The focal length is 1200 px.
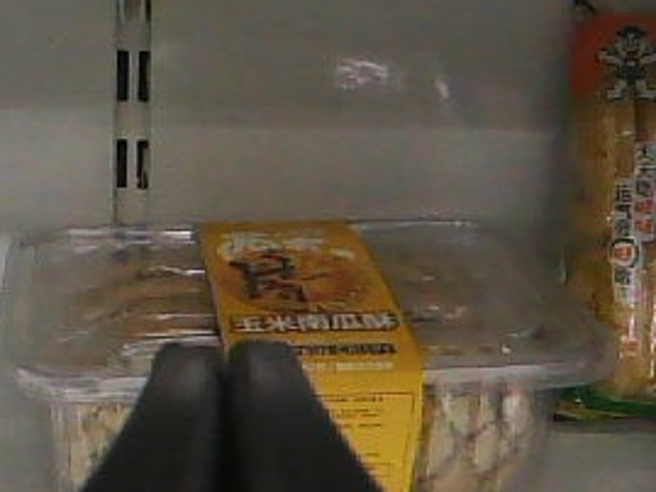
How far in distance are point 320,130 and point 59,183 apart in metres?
0.143

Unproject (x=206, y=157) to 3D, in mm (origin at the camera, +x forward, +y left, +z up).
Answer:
(632, 64, 47)

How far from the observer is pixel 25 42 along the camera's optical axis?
1.970 ft

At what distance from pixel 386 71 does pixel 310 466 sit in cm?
54.1

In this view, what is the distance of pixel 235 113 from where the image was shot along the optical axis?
0.623 m

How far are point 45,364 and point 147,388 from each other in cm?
35.2

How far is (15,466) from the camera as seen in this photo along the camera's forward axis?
1.765 feet

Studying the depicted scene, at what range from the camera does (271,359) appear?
0.372 ft

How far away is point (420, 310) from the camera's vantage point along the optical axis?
494mm

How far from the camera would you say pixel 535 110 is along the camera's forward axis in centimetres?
63.8

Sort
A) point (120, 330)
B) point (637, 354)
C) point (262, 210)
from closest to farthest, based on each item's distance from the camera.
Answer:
1. point (120, 330)
2. point (637, 354)
3. point (262, 210)

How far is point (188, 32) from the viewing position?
0.604 m

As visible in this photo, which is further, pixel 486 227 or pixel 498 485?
pixel 486 227

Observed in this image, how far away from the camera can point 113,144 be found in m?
0.628

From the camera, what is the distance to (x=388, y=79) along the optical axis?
62.4cm

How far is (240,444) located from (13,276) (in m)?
0.444

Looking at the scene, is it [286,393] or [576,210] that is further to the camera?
[576,210]

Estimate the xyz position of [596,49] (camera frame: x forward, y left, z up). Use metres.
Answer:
(0.588, -0.129, 0.095)

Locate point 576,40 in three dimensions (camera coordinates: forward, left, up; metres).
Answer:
(0.597, -0.122, 0.101)

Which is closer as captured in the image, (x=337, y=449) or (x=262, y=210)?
(x=337, y=449)

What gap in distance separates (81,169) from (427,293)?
21.8cm

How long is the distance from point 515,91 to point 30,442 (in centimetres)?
30.0

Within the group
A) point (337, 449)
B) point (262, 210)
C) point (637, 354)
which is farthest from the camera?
point (262, 210)
